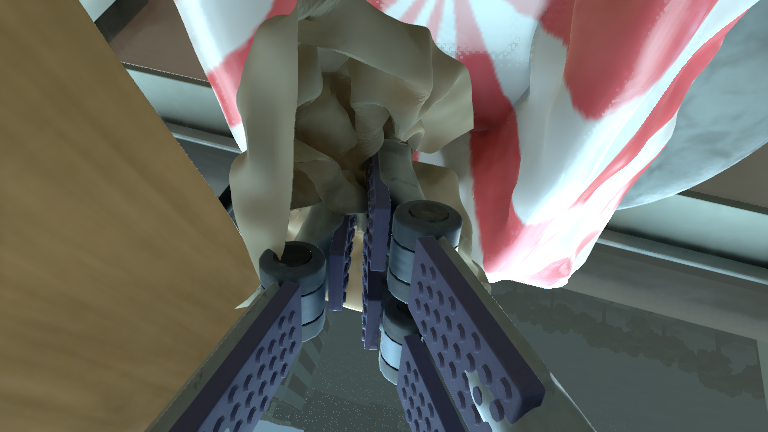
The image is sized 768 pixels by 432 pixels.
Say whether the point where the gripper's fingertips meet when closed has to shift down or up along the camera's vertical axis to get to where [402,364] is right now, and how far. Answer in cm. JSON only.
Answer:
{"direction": "down", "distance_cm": 3.2}

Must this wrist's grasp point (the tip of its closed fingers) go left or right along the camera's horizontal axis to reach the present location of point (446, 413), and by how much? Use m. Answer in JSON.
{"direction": "right", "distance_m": 0.019}

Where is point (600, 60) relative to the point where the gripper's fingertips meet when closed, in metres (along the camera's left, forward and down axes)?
(-0.084, 0.018, -0.057)

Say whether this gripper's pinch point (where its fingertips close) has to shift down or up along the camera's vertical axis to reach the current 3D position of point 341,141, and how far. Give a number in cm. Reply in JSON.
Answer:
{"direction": "up", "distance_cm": 2.1}

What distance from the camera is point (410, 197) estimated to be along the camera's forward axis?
98mm

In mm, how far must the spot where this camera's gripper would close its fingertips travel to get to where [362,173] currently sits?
16

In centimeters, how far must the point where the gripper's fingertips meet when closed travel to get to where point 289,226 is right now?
3.7

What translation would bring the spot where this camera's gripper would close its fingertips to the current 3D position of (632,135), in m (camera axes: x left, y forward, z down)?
(-0.114, 0.049, -0.037)

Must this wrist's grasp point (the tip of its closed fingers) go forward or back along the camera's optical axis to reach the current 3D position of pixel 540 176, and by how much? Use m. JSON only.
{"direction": "forward", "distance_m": 0.078}

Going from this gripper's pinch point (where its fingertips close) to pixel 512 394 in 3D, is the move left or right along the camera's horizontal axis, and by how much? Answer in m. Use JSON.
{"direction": "right", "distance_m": 0.024}

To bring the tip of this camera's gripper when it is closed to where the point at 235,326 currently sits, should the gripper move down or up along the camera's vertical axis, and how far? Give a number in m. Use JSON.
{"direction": "down", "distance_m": 0.018}

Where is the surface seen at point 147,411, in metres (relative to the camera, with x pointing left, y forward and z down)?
(0.192, 0.337, 0.158)

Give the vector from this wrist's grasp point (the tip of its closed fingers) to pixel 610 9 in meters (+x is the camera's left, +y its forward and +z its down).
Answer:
(-0.086, 0.014, -0.074)

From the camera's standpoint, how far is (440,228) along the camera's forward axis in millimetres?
84

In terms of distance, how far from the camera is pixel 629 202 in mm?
399

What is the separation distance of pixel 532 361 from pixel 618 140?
0.146 metres

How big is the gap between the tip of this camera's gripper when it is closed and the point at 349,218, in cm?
1.7

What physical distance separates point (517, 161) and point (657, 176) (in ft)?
0.520

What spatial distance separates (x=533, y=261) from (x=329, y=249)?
0.203 metres

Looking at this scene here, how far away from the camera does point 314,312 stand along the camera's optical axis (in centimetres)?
9.5
